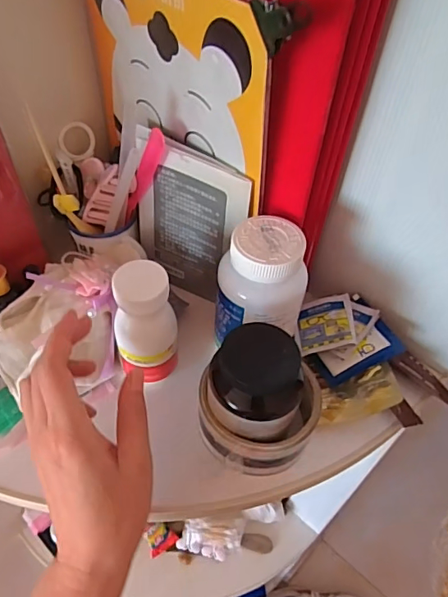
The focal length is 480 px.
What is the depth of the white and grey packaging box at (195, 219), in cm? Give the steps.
Edge pixels: (221, 163), (172, 283)
True size ~ 11.1 cm
Size in pixels = sqrt((221 - 172)**2 + (283 - 163)**2) = 130 px
Distance from the camera = focal length * true size / size in pixels = 480 * 11.1 / 130 = 41.0 cm
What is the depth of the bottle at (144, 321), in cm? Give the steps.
Edge pixels: (141, 259), (148, 383)
True size ~ 9.4 cm
Size in pixels = sqrt((148 - 141)**2 + (383 - 259)**2) = 124 px
Distance from the camera = focal length * true size / size in pixels = 480 * 9.4 / 124 = 36.4 cm
